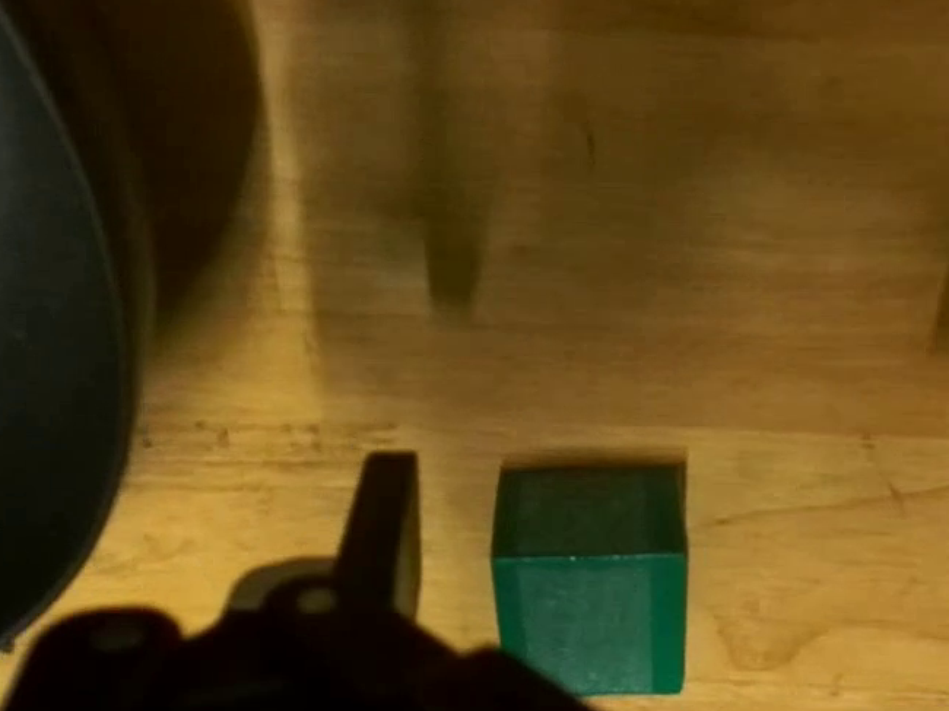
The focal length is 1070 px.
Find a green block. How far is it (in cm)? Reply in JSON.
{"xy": [592, 520], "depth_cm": 20.2}
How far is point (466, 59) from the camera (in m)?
0.17
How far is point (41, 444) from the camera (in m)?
0.18
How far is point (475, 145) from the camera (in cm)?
17.8
